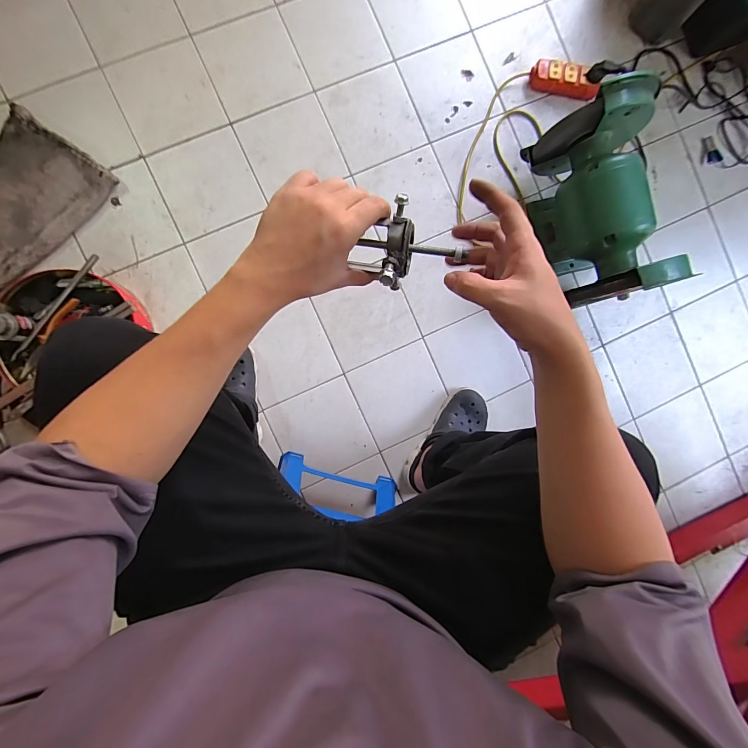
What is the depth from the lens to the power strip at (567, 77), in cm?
80.5
